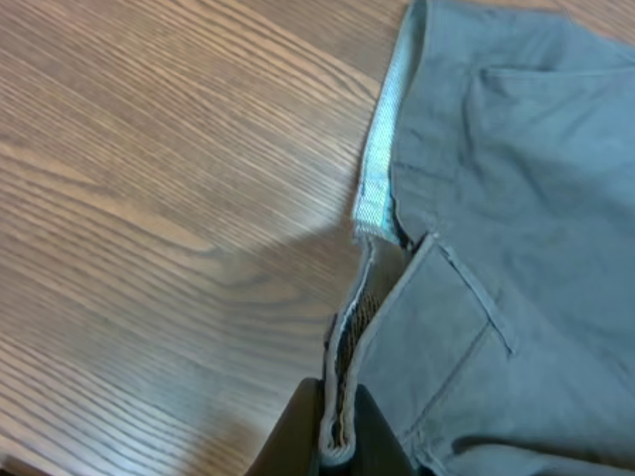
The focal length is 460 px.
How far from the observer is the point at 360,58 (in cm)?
33.7

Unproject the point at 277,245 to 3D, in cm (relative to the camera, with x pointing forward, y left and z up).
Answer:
(33.4, 2.9, -0.6)

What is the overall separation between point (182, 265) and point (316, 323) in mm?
105

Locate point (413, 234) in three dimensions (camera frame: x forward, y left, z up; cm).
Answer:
(33.1, -6.9, 0.3)

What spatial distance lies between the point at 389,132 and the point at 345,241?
86 mm

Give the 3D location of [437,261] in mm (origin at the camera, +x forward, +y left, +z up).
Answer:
(329, -86, -17)

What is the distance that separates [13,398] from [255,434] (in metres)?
0.17

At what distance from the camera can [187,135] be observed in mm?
331

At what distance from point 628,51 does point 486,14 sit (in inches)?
4.57

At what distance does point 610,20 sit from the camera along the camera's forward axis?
0.34 m

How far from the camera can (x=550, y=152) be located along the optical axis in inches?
12.91

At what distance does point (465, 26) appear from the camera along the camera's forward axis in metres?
0.33

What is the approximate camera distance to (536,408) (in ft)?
1.08

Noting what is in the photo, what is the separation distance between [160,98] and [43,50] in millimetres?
87

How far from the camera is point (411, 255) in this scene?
33.2 centimetres

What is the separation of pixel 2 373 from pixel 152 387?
10.2 centimetres

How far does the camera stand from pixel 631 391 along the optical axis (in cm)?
33.6

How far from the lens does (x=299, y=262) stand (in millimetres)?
334
